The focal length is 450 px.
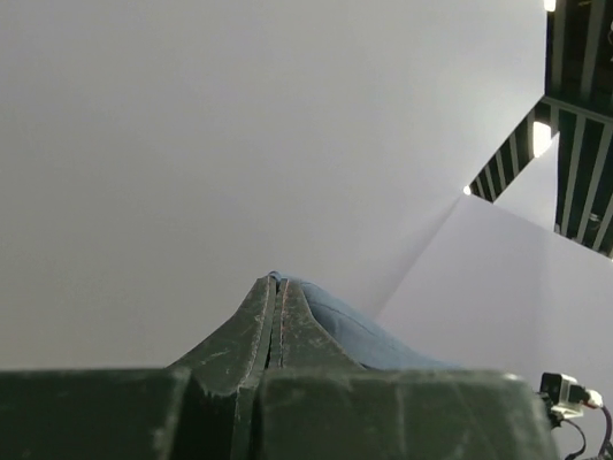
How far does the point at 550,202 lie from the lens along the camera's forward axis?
126.5cm

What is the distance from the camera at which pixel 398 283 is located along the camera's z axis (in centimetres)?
99.5

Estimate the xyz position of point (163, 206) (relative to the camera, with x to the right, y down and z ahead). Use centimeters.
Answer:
(-14.5, -2.4, 45.5)

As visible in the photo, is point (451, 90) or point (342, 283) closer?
point (451, 90)

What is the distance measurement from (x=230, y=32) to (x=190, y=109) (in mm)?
78

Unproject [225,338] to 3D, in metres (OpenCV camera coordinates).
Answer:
(-0.017, 0.022, 0.092)

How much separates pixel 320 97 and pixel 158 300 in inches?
11.94

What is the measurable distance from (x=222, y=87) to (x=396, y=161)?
366 mm

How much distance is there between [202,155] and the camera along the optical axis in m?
0.46

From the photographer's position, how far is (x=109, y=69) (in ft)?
1.14

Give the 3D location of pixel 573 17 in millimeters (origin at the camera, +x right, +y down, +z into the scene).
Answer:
(978, -778, 1670)

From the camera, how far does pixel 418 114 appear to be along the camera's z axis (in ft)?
2.25

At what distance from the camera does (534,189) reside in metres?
1.13

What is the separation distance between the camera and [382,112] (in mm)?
625

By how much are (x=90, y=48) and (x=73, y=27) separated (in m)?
0.02

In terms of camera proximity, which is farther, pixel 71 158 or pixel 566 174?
pixel 566 174

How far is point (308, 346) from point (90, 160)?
352mm

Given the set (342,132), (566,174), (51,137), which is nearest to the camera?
(51,137)

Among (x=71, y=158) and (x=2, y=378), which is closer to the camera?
(x=2, y=378)

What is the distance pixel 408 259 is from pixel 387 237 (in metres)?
0.15

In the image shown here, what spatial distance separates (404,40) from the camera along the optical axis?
0.57 metres

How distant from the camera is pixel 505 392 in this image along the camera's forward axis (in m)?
0.03

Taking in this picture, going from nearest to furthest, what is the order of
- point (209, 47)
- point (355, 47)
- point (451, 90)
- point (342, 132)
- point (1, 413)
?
point (1, 413), point (209, 47), point (355, 47), point (342, 132), point (451, 90)
